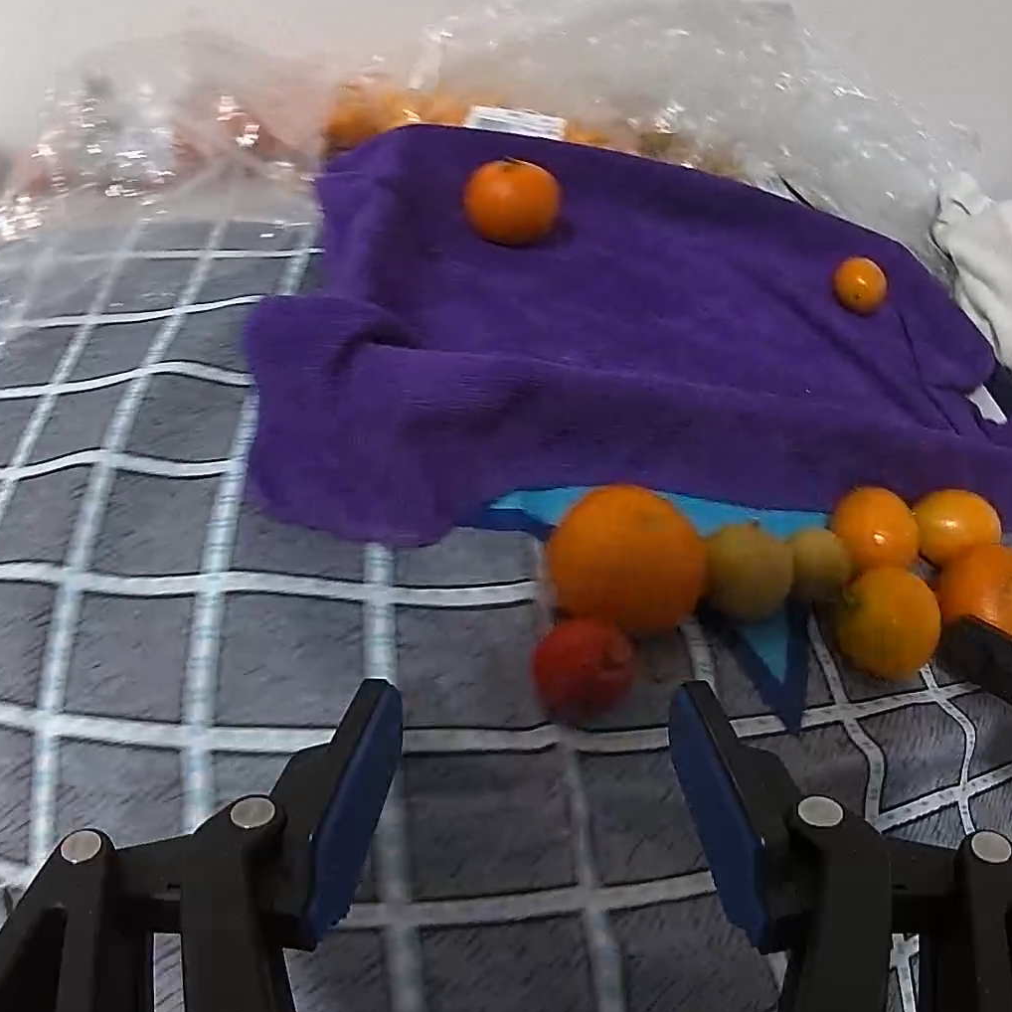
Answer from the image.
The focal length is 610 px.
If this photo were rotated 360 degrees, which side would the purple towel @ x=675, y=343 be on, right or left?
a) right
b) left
a
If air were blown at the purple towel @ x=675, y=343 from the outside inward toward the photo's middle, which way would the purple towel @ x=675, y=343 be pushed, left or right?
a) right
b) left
b
